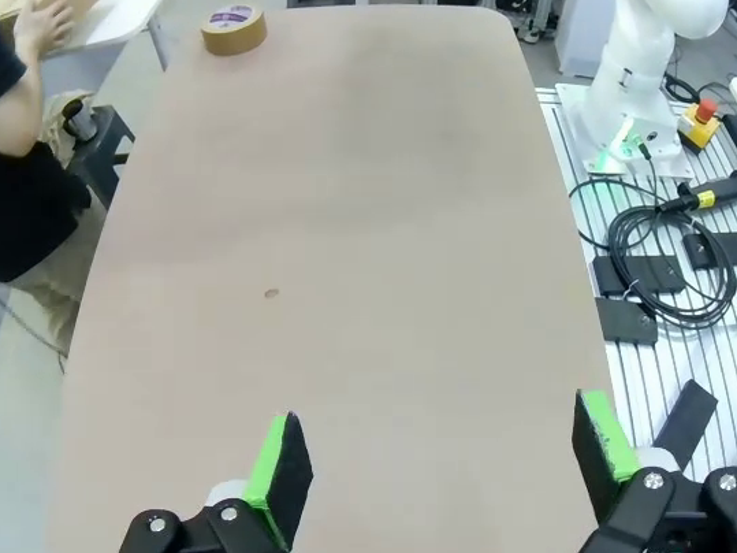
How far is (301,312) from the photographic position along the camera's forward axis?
0.52 m

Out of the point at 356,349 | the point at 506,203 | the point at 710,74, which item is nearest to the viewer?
the point at 356,349

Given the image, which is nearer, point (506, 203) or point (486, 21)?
point (506, 203)

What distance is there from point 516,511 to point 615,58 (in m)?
0.68

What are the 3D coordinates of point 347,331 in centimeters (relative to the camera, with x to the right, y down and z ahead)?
(-2.1, 5.7, 50.6)

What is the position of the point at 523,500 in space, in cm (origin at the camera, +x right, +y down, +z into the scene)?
(14.2, 20.9, 41.4)

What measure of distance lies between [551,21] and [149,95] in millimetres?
2045

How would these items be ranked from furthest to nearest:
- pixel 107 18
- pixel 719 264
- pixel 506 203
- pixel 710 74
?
pixel 710 74
pixel 107 18
pixel 719 264
pixel 506 203

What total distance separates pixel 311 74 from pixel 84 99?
1081 mm

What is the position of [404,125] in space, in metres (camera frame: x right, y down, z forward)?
(0.047, -0.206, 0.652)

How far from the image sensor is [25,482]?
1209mm

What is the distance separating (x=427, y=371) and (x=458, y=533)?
0.528 feet

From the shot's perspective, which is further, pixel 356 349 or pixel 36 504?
pixel 36 504

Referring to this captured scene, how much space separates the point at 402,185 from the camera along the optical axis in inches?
23.60

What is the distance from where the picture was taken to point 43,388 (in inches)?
53.98

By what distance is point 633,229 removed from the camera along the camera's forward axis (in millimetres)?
722

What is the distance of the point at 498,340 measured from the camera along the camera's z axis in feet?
1.62

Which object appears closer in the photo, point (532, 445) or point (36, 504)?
point (532, 445)

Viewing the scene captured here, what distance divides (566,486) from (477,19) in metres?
0.76

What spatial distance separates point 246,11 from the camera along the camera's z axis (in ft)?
2.45

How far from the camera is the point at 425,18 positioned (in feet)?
2.60

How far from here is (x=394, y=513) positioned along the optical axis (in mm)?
415

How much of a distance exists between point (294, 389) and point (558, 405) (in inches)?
10.35
